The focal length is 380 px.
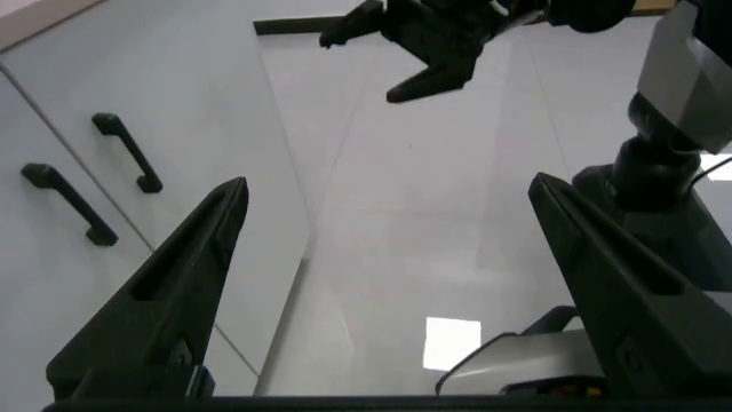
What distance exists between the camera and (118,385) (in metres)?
0.07

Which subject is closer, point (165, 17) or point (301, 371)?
point (165, 17)

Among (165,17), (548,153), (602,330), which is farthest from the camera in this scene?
(548,153)

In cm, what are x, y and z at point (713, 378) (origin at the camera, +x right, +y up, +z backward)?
(6.5, -3.1, -6.9)

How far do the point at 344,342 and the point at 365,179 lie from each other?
522mm

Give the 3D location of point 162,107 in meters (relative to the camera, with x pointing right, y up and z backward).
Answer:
(-0.260, 0.134, -0.481)

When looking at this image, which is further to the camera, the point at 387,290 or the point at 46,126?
the point at 387,290

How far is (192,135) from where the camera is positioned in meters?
0.54

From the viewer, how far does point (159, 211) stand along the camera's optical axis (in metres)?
0.48

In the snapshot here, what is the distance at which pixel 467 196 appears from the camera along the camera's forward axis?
3.622 ft

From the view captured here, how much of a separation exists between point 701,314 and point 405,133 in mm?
1277

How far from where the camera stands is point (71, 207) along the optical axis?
0.37 metres

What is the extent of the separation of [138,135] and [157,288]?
0.43m

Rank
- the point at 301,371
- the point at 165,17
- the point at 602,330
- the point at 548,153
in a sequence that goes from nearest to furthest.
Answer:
the point at 602,330
the point at 165,17
the point at 301,371
the point at 548,153

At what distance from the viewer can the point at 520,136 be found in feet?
4.10

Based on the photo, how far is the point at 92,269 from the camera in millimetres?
390

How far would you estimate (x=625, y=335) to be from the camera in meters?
0.09

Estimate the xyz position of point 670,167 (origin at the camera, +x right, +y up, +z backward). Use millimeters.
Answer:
(366, 52, -445)

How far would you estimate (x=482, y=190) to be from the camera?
111.5 centimetres

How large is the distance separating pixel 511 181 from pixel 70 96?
3.466ft

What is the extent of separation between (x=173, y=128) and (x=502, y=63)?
1.43 meters

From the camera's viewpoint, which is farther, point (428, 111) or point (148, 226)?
point (428, 111)

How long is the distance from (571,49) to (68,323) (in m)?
1.86
